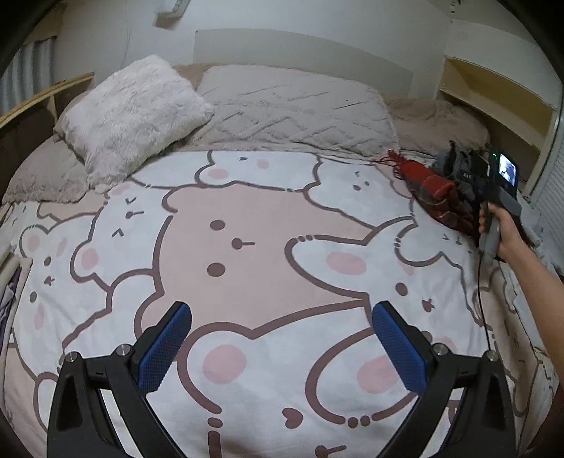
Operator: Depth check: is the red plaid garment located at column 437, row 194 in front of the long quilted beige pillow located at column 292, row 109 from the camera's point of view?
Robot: Yep.
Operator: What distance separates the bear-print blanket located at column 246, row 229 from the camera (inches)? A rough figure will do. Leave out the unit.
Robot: 13
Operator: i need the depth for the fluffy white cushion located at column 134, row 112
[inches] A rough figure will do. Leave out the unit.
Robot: 14
